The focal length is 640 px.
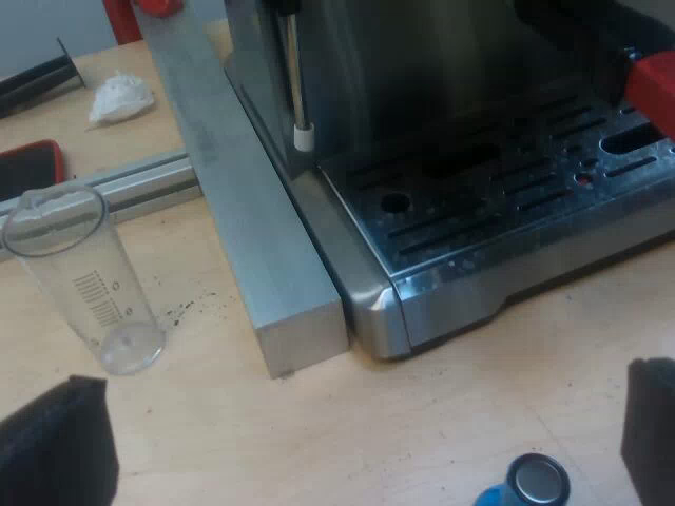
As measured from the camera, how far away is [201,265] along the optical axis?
0.453 m

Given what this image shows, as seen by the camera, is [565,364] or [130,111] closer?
[565,364]

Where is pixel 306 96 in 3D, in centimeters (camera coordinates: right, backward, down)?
(-2.4, -38.6, -10.4)

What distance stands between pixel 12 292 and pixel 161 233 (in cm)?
10.9

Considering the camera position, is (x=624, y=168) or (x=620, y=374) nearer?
(x=620, y=374)

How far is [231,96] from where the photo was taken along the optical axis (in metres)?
0.500

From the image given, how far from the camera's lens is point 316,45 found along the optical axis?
367 millimetres

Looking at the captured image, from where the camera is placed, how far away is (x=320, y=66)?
0.377m

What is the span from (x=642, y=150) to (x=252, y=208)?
0.249 metres

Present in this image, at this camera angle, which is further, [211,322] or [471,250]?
[211,322]

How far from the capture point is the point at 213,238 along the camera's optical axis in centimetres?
47.0

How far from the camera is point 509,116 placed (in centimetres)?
44.0

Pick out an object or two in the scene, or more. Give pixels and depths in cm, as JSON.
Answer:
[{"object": "crumpled white tissue", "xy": [119, 97], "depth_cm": 56.0}, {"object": "pale wooden tabletop", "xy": [443, 422], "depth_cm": 35.5}, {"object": "slotted rail", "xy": [137, 181], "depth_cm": 47.5}, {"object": "thick aluminium bar", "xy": [248, 221], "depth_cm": 40.3}]

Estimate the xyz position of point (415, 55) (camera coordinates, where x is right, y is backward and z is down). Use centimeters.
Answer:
(4.3, -39.9, -13.3)

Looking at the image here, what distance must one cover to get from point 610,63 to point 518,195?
0.154 meters

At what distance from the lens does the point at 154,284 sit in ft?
1.460

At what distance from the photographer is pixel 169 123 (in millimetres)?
568

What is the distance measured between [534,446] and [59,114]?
1.644ft
